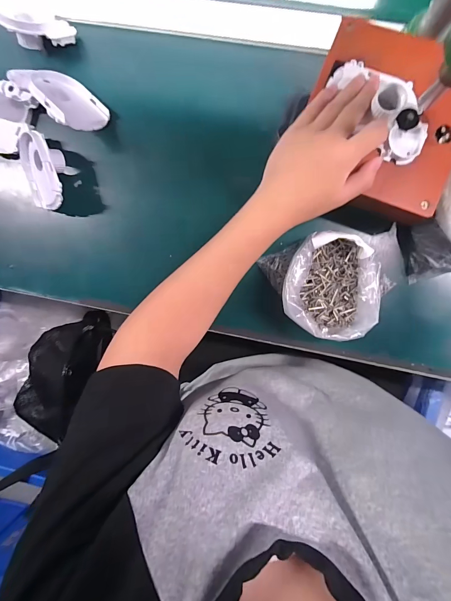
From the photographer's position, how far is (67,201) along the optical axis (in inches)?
15.84

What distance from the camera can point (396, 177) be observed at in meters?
0.30

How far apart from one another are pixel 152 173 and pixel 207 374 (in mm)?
310

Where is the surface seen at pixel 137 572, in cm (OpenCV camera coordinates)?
(-5.2, 16.1, 18.6)

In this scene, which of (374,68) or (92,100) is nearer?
(374,68)

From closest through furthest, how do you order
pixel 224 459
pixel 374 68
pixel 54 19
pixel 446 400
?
1. pixel 224 459
2. pixel 374 68
3. pixel 54 19
4. pixel 446 400

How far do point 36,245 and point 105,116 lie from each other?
0.18 meters

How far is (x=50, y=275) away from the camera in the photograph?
1.365 feet

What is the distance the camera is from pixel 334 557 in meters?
0.21

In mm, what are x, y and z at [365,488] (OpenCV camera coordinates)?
(104, 140, 235)

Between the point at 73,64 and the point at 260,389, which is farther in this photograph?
the point at 73,64

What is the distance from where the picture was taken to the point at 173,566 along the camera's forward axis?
0.19 m

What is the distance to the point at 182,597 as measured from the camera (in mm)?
181

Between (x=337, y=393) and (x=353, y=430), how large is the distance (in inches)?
2.73

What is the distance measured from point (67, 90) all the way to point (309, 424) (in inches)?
18.50

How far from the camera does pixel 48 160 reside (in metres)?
0.35

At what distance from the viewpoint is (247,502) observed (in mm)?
224

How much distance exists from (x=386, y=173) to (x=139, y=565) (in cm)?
36.8

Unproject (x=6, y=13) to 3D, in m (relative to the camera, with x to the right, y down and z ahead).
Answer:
(-0.266, -0.349, 0.382)

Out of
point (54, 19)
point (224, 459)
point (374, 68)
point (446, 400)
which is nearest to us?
point (224, 459)

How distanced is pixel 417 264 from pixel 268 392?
0.737 feet

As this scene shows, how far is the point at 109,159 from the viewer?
1.313 ft

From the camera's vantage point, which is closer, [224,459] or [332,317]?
[224,459]
